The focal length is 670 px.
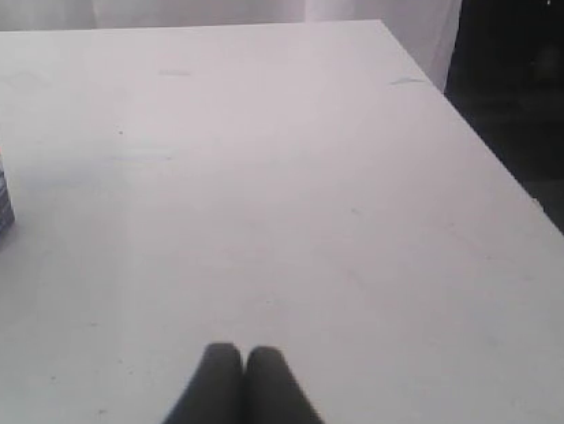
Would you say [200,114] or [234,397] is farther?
[200,114]

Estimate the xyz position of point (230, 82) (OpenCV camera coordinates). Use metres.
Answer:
(-0.046, -0.115, 0.596)

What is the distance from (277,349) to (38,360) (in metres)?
0.12

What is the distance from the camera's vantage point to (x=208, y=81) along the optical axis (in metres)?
0.60

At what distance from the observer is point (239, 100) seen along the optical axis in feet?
1.86

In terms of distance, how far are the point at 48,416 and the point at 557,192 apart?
226.4 centimetres

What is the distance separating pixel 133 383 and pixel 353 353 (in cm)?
10.8

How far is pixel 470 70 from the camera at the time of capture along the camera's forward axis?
2327mm

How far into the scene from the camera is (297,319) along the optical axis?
355mm

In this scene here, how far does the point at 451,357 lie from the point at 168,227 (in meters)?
0.18

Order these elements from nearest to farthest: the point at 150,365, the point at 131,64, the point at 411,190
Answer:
the point at 150,365 < the point at 411,190 < the point at 131,64

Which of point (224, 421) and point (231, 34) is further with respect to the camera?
point (231, 34)

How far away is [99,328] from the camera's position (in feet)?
1.14

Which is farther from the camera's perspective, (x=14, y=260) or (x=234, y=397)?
(x=14, y=260)

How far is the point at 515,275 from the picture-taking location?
38.7cm

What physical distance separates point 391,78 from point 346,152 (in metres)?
0.14

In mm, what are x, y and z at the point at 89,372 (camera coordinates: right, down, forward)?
(-93, 78, 323)

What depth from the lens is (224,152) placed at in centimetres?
49.7

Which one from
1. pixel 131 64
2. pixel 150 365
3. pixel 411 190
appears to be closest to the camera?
pixel 150 365

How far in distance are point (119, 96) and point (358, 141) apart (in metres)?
0.21

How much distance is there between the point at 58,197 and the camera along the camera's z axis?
444mm

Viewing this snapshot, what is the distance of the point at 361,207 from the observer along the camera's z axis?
1.443 feet

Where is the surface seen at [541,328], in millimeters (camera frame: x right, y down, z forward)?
(131, 59, 353)
